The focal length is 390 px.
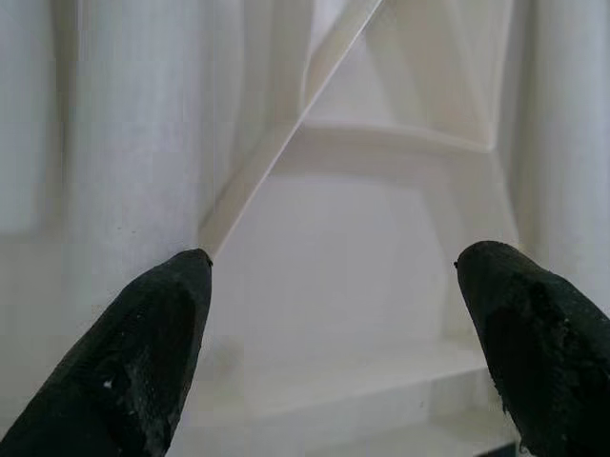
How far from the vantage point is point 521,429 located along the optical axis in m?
0.073

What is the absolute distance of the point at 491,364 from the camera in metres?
0.083

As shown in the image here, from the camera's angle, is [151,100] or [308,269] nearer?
[151,100]

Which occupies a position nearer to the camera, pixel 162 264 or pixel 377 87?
pixel 162 264

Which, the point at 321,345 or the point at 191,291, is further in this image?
the point at 321,345

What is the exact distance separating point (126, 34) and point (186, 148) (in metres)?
0.029

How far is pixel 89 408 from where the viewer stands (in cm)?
5.6

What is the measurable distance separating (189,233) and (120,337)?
4.2cm

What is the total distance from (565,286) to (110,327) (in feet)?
0.262

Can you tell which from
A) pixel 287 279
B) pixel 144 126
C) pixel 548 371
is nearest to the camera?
pixel 548 371

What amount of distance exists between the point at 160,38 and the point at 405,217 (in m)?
0.114

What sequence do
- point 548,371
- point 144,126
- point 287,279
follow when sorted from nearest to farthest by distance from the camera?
point 548,371
point 144,126
point 287,279

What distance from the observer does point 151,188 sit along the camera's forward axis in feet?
0.305

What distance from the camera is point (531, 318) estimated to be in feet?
0.225

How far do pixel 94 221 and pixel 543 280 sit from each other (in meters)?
0.099

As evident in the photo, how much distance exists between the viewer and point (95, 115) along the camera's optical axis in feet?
0.300

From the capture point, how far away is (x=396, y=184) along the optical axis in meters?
0.160

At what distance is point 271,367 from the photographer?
0.477 ft

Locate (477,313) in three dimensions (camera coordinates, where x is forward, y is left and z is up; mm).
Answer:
(88, -40, -20)

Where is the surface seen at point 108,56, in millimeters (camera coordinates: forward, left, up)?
(91, 46, 40)

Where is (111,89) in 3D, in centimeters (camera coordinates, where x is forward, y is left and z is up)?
(9.1, 4.5, 3.2)

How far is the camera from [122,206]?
0.093 metres

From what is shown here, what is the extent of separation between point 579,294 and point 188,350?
7.6cm
